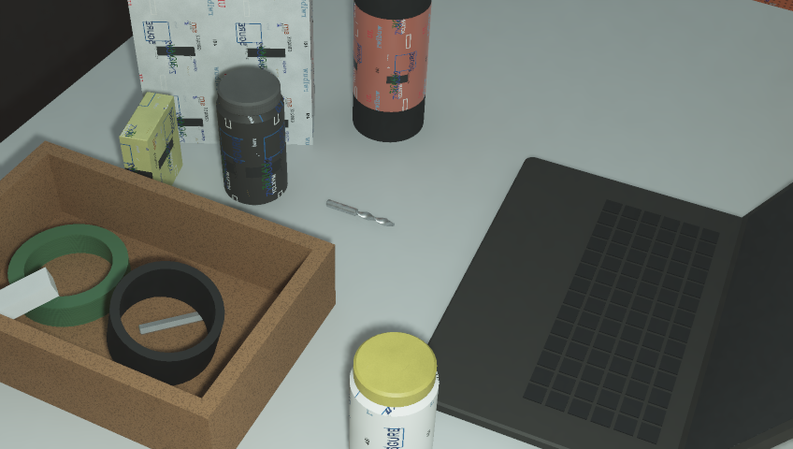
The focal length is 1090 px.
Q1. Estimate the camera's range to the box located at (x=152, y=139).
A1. approx. 99.9 centimetres

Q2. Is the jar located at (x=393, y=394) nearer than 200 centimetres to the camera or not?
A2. yes

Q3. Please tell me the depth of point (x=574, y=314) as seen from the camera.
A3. approx. 95.1 centimetres

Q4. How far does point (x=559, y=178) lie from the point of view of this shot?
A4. approx. 108.3 centimetres

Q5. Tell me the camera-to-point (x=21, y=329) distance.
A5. approx. 83.6 centimetres

